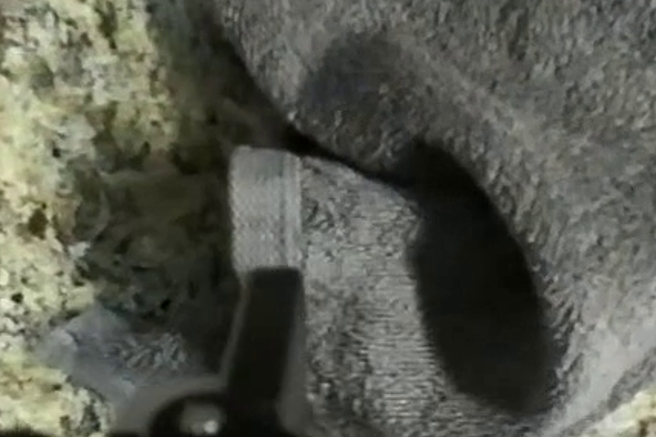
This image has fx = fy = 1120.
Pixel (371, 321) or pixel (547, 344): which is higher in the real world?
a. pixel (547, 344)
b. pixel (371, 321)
a
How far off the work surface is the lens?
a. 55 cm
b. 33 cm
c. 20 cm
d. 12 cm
b
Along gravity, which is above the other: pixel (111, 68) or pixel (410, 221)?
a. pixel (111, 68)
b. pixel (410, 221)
b
